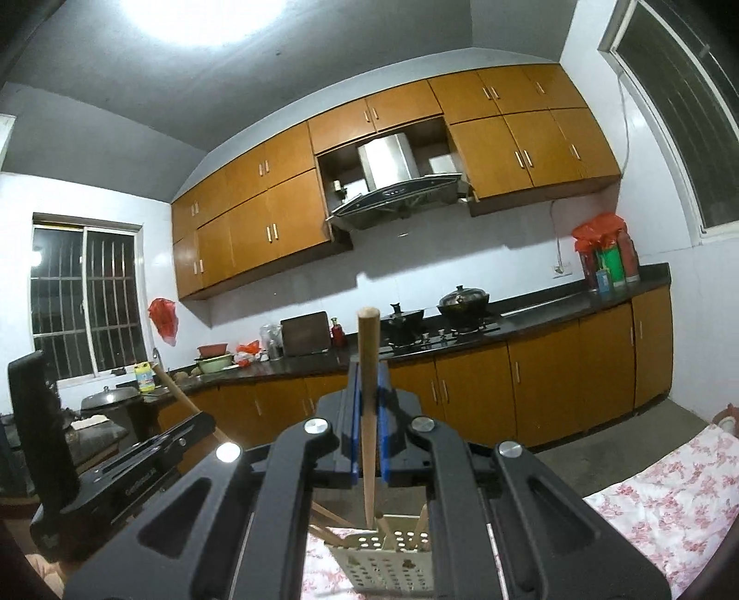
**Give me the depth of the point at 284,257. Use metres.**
about 1.9 meters

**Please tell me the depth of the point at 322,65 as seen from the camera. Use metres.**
about 1.5 meters

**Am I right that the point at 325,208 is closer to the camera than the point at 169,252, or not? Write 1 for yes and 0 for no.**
1

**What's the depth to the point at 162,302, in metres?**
about 1.9 meters

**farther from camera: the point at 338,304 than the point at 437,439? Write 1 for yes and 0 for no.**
1

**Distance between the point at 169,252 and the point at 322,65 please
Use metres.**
about 2.1 meters

